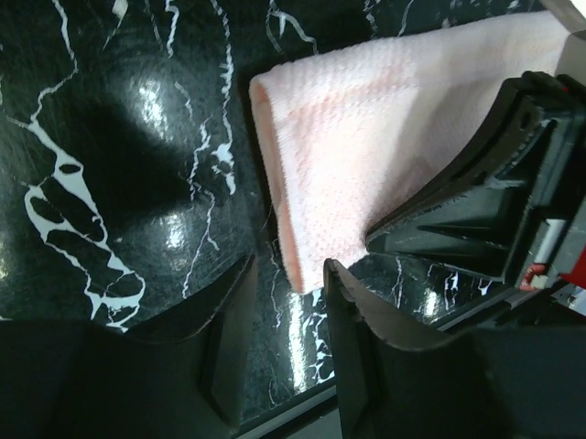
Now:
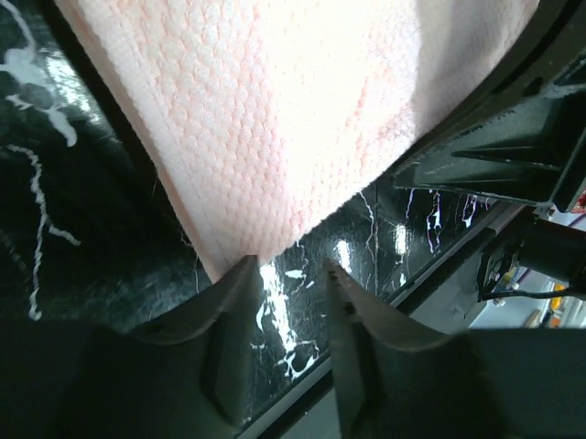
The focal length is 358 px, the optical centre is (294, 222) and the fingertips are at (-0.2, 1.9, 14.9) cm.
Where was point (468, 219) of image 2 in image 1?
[484, 288]
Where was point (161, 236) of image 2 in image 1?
[261, 254]
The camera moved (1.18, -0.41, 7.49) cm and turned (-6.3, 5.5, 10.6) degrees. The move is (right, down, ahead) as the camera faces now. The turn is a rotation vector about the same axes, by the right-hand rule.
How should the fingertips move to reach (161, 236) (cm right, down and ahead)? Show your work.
Match in image 1: (261, 254)
Lens distortion: small
With the camera's turn undone = (261, 254) rotated by (6.3, -5.5, -10.6) degrees = (229, 224)
Disparity in x = 229 - 161 = 68 px
Pixels from centre = 229 - 294 = -65 px
Depth = (focal length * move right - pixels from centre * move ahead) / disparity = (358 * 1.18 - (-65) * 7.49) / 68 = (422.44 - (-486.85)) / 68 = 909.29 / 68 = 13.4 cm
Right of the camera = (x - centre x) * depth / focal length = (161 - 294) * 13.4 / 358 = -5.0 cm
Down from the camera = (y - centre y) * depth / focal length = (236 - 222) * 13.4 / 358 = 0.5 cm
From the fingertips = (right, down, depth) - fingertips = (-5.0, 0.5, 13.4) - (-0.2, 1.9, 14.9) = (-4.8, -1.4, -1.5) cm
Between the fingers? no
